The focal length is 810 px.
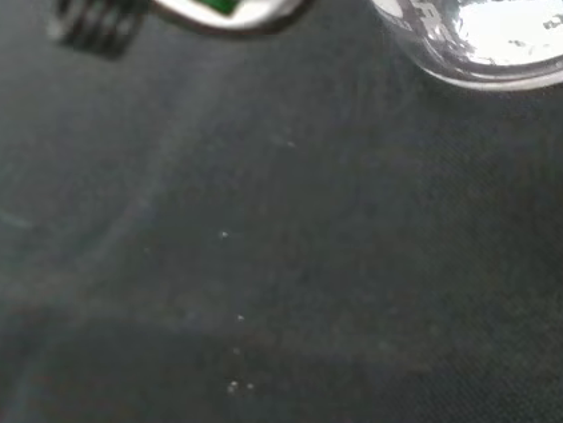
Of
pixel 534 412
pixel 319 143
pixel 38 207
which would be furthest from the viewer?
pixel 38 207

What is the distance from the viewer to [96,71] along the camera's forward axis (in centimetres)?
23.9

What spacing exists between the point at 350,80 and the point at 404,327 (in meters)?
0.06

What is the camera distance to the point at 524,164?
14.4cm

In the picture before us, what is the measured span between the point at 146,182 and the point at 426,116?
0.07 metres

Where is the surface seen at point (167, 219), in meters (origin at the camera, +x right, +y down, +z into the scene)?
(-0.026, 0.002, 0.189)

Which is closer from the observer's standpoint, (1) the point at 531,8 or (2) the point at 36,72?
(1) the point at 531,8

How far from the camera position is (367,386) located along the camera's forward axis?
0.14 metres

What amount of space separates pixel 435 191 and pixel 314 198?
1.08 inches

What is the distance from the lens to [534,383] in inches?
4.85

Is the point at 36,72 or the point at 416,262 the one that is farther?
the point at 36,72

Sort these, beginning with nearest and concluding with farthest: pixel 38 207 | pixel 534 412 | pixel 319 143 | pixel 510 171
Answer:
pixel 534 412
pixel 510 171
pixel 319 143
pixel 38 207

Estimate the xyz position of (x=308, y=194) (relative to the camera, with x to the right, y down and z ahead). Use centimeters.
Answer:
(0.6, -0.4, 16.9)

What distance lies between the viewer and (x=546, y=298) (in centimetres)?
12.9

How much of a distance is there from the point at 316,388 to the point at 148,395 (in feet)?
0.13

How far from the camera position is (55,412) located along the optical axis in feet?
0.57

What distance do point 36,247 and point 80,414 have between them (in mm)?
54

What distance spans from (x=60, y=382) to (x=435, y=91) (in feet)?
0.33

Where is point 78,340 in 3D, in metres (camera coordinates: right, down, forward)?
(-0.044, 0.028, 0.183)

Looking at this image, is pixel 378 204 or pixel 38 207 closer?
pixel 378 204

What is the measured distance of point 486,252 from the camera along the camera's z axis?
13.9cm

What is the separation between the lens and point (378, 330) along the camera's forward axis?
0.14 metres

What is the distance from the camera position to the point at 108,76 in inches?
9.25
